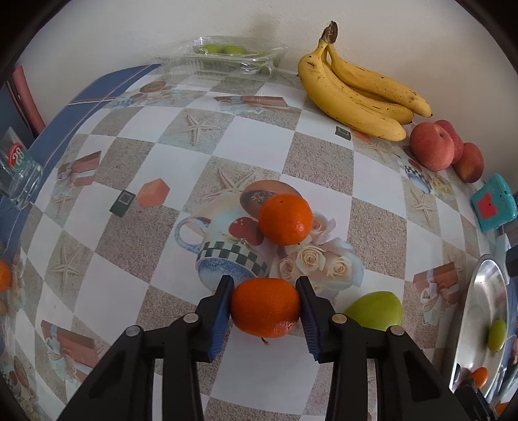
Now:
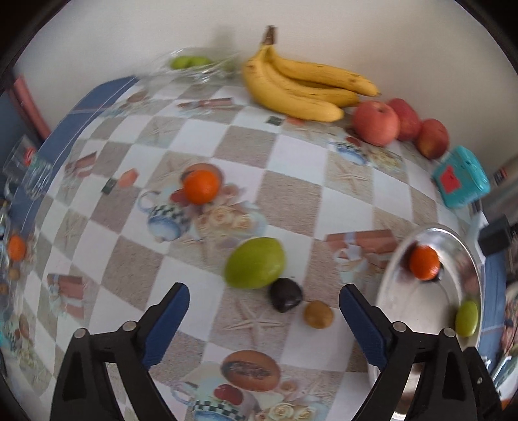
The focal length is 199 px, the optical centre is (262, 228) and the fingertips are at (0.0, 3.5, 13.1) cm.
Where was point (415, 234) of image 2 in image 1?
[477, 268]
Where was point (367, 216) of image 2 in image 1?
[439, 250]
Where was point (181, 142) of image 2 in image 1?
[231, 146]
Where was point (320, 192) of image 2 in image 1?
[404, 226]
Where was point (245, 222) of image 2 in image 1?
[341, 268]
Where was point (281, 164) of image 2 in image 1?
[366, 191]
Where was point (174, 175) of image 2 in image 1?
[229, 195]
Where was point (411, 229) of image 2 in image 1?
[465, 259]
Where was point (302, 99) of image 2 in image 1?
[372, 113]
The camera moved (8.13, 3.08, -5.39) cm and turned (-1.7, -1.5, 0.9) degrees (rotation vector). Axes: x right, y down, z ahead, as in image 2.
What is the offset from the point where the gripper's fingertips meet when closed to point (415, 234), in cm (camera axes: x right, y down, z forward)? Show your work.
Match in image 1: (477, 268)
Lens distortion: too large to triangulate
Depth by eye ≈ 16.4 cm
Right of the camera ≈ 16.2 cm
Down from the camera ≈ 0.7 cm
From the fingertips = (right, down, depth) − fingertips = (16.2, 0.7, 16.4) − (0.0, 3.5, 13.1) = (16.2, -2.8, 3.3) cm
Between the fingers? no
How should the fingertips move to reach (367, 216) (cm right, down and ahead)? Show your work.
Match in image 1: (439, 250)
Lens distortion: too large to triangulate
Depth by eye ≈ 20.4 cm
Right of the camera ≈ 11.9 cm
Down from the camera ≈ -1.3 cm
From the fingertips = (right, down, depth) − fingertips = (11.9, -1.3, 20.4) − (0.0, 3.5, 13.1) = (11.9, -4.8, 7.3) cm
Between the fingers? no
